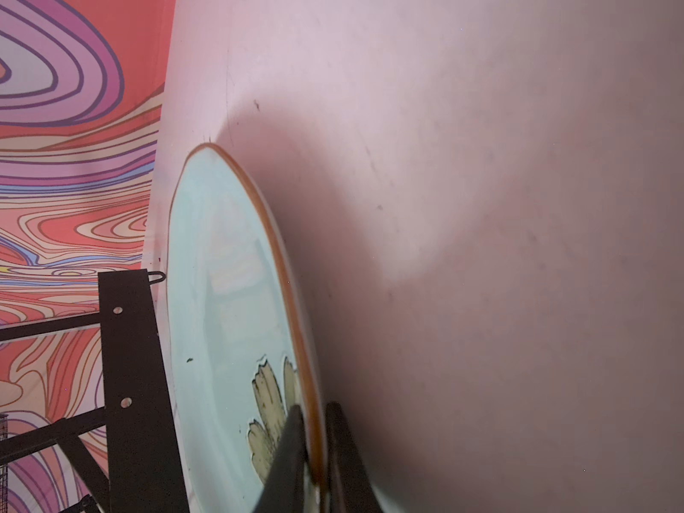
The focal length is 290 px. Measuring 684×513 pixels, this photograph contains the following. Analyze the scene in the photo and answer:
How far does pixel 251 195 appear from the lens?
0.315ft

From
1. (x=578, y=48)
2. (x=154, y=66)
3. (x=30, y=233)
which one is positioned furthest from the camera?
(x=30, y=233)

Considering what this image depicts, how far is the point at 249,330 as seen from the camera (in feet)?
0.446

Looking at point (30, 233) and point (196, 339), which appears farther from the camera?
point (30, 233)

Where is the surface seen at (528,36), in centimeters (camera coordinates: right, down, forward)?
(3.1, -3.5, 5.3)

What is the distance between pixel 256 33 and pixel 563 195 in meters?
0.130

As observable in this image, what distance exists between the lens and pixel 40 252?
1.591 feet

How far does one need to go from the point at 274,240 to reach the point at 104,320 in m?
0.296

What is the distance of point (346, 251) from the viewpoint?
9.0cm

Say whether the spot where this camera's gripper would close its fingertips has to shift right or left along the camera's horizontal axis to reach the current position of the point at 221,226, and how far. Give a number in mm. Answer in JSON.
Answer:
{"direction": "left", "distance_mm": 53}

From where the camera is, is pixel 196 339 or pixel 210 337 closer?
pixel 210 337

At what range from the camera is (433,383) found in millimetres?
71

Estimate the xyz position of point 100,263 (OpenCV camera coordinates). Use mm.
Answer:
(-533, 16, 579)

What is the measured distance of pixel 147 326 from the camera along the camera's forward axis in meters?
0.286

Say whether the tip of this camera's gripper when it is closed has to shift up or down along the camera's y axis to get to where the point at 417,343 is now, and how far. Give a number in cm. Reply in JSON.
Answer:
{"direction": "up", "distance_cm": 3.0}

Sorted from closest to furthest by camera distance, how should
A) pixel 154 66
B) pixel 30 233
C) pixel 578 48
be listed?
1. pixel 578 48
2. pixel 154 66
3. pixel 30 233

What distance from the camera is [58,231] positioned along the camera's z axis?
455 millimetres

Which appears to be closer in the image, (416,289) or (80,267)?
(416,289)

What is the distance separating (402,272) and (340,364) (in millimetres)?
40

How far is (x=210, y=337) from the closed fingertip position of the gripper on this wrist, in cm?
11.5

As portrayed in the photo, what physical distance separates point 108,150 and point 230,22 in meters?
0.339

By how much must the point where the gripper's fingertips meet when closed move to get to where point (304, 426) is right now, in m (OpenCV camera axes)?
(0.001, -0.006, -0.014)

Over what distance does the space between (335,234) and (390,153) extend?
2.9cm

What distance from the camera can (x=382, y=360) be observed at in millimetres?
83

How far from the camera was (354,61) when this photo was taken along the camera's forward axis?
8.0 centimetres

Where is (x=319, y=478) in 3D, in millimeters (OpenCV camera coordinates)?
(-6, 52, 72)

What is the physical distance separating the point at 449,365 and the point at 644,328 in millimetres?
32
